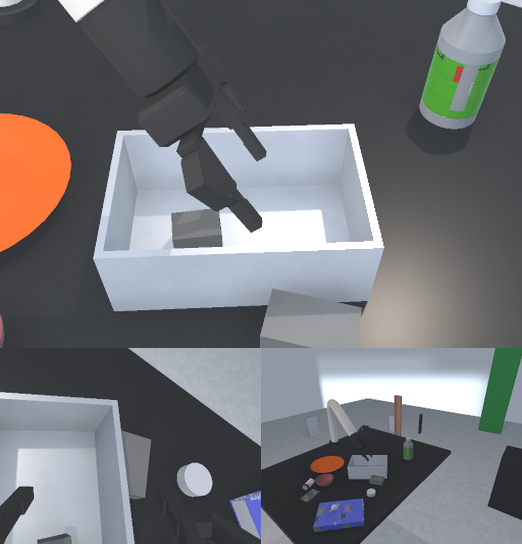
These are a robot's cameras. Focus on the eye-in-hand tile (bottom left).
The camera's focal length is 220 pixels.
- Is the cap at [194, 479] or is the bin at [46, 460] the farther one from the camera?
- the cap
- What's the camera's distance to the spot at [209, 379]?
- 167.7 centimeters
